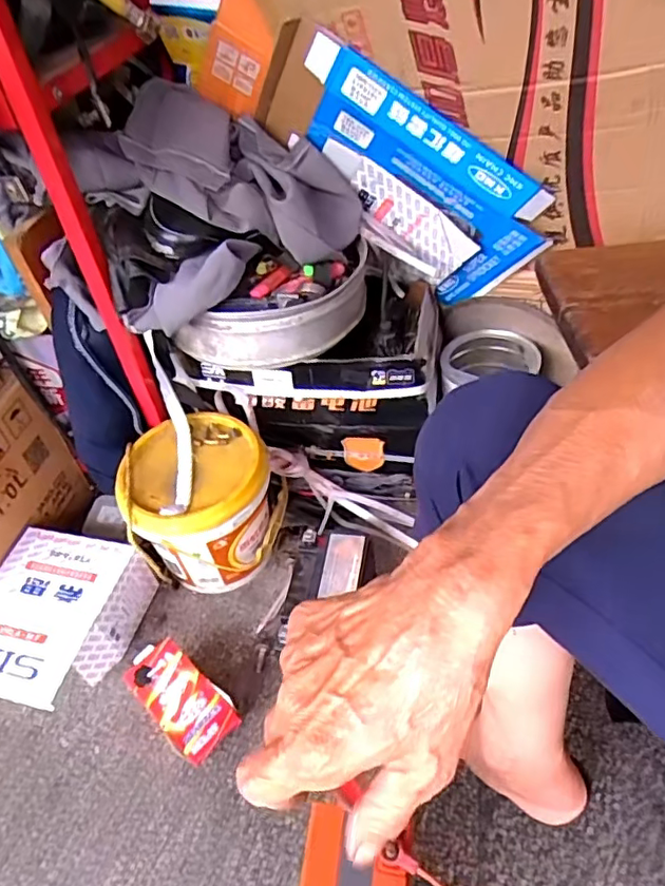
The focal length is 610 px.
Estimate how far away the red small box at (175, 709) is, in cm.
66.6
